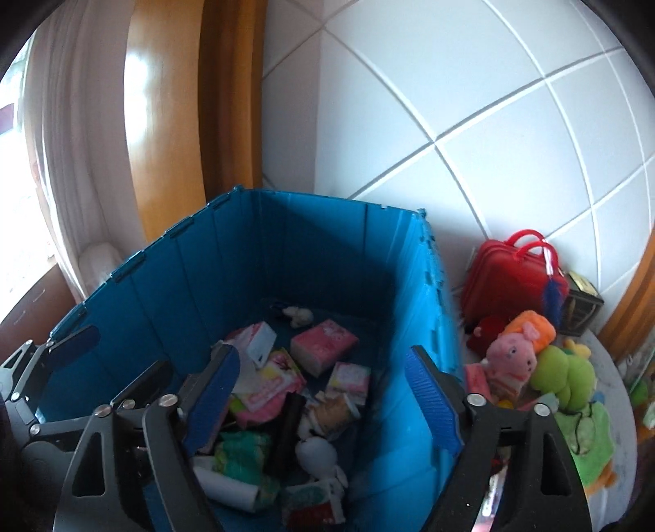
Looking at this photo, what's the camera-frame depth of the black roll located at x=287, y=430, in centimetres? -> 34.0 cm
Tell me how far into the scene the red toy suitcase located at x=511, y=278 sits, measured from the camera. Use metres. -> 0.479 m
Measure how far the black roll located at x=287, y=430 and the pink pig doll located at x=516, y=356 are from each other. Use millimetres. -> 408 mm
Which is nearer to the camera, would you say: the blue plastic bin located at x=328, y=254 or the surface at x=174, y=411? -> The surface at x=174, y=411
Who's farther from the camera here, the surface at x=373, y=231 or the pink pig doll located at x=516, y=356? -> The surface at x=373, y=231
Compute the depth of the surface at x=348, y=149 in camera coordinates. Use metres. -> 0.568 m
